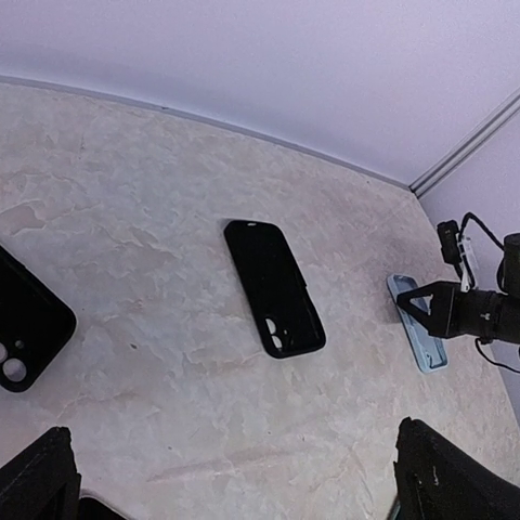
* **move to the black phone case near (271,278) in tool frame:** 0.042 meters to the right, 0.102 meters down, 0.281 meters forward
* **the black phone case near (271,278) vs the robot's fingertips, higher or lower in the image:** higher
